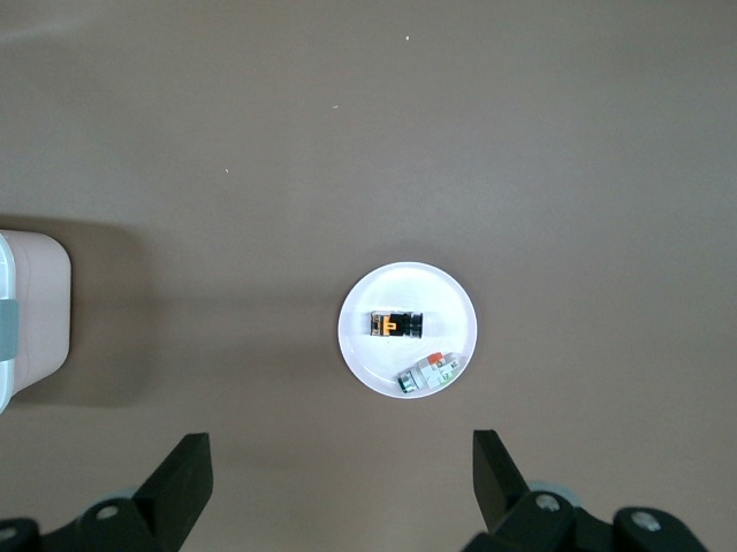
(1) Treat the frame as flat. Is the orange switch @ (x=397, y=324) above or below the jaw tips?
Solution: above
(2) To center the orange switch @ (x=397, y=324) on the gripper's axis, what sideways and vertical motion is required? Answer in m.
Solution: 0.049 meters right / 0.047 meters down
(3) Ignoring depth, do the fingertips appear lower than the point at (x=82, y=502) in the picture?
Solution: no
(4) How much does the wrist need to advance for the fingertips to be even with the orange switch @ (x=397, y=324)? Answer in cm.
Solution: 40.3 centimeters
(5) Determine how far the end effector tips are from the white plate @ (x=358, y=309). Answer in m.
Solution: 0.440 meters
